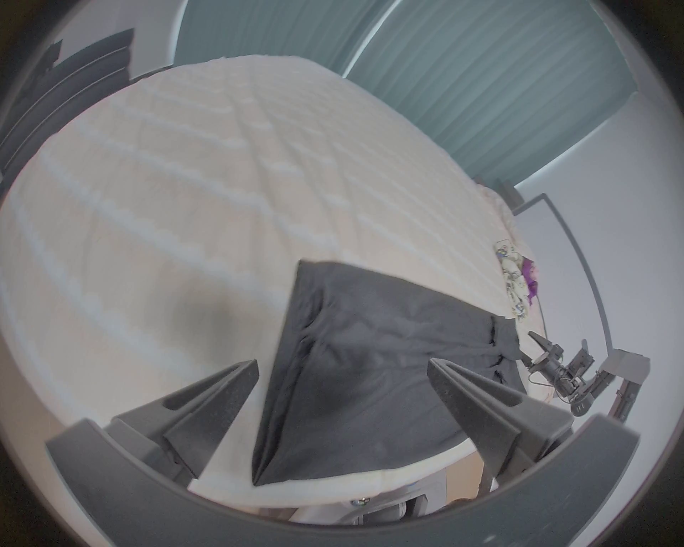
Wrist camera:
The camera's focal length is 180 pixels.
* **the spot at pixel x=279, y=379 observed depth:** 12.3 centimeters
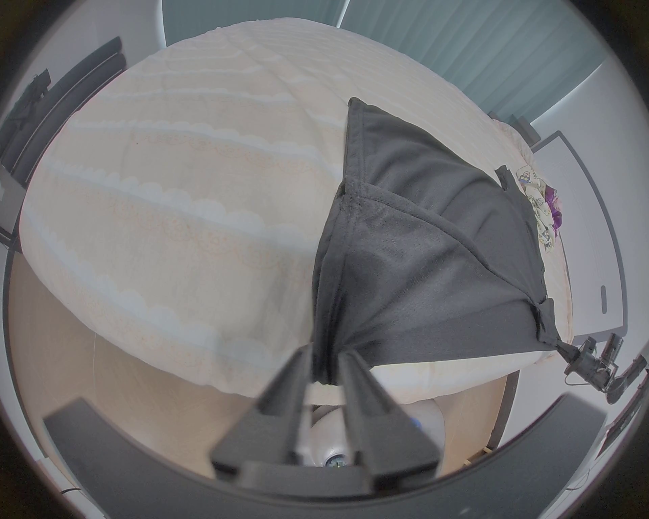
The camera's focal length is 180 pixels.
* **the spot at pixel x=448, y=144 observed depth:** 24.0 centimeters
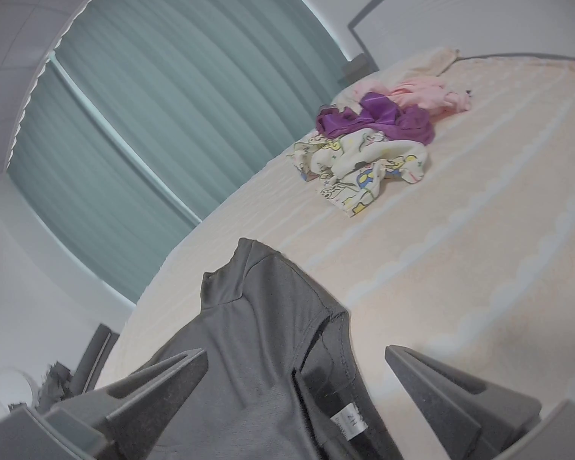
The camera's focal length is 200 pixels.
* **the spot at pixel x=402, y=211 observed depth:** 19.5 centimeters
